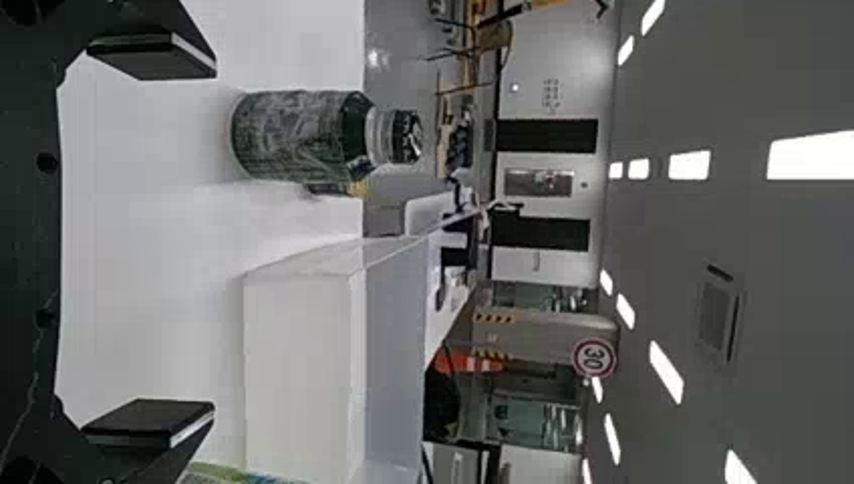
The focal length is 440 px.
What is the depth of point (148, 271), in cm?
25.2
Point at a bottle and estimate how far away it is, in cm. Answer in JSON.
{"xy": [313, 136], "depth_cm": 29.4}
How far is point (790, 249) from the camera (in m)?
2.87
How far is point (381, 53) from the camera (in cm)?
317.0
